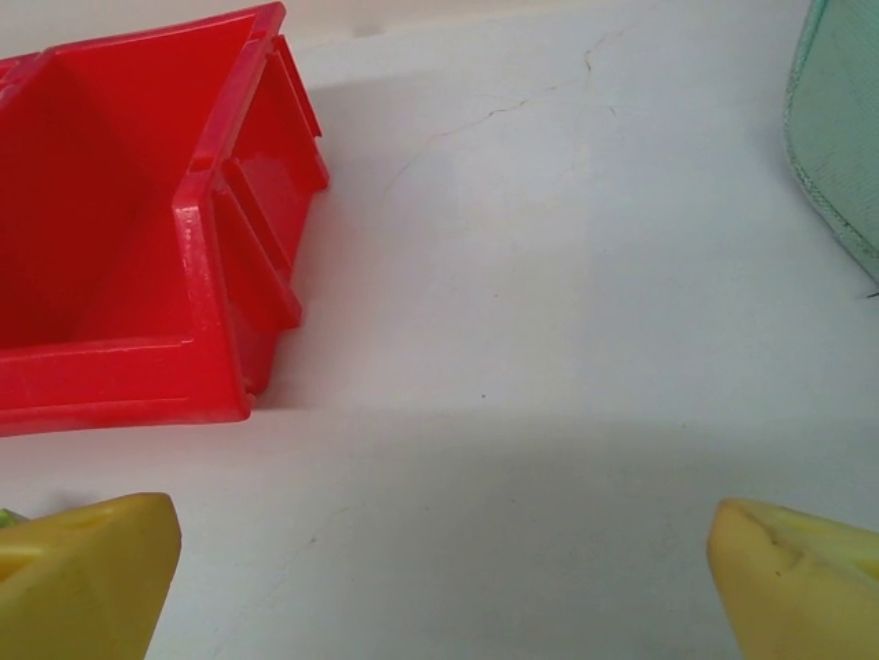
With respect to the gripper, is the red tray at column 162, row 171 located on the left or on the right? left
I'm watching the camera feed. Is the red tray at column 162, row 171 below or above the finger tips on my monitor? above
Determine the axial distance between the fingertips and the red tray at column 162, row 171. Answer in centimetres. 22.9
